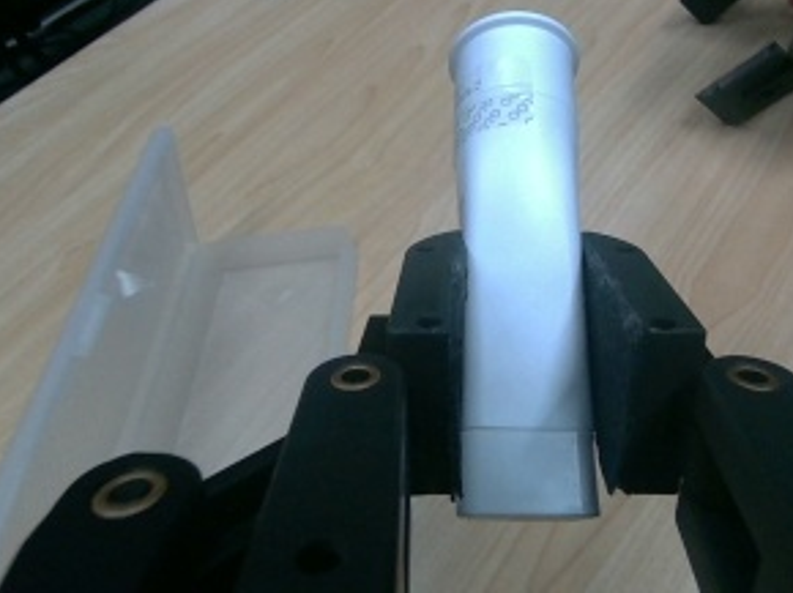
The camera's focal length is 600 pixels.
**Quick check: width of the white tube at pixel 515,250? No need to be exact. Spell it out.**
nineteen millimetres

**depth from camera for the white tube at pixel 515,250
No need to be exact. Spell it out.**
ninety-nine millimetres

